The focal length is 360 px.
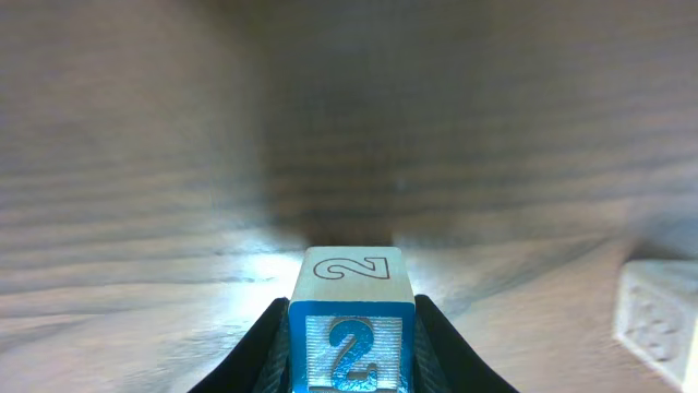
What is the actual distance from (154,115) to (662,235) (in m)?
0.182

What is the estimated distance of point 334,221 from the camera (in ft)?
0.413

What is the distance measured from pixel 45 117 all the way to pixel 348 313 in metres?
0.126

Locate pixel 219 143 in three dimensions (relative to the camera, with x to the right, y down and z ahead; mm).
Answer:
(-44, -18, 122)

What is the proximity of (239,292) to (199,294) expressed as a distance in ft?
0.051

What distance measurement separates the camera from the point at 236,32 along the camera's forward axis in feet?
0.379

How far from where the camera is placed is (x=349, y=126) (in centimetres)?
12.0

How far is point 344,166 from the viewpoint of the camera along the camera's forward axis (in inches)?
4.82

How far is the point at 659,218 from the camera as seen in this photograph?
122 mm

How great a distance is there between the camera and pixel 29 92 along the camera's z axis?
0.121 metres

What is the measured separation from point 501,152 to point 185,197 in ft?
0.364

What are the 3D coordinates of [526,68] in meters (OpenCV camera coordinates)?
(0.059, -0.041, 0.115)

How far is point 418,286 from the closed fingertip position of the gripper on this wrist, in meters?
0.044

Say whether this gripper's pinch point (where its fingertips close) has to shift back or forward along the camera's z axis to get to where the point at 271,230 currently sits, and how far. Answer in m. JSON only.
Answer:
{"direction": "forward", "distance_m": 0.032}

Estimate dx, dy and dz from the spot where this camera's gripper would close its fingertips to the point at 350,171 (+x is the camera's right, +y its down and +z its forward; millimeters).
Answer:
(2, -43, 28)

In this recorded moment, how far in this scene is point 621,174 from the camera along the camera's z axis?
120 mm

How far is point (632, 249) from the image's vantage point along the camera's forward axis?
0.124m

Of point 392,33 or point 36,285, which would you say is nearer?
point 392,33

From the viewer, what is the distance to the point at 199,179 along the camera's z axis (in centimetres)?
12.5

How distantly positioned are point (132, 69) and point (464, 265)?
134 mm

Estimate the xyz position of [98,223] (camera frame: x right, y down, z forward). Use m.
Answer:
(-0.091, 0.010, 0.129)

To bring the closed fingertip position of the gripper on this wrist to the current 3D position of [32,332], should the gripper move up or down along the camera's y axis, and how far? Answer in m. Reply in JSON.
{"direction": "down", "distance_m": 0.019}

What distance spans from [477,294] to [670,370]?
0.185 ft
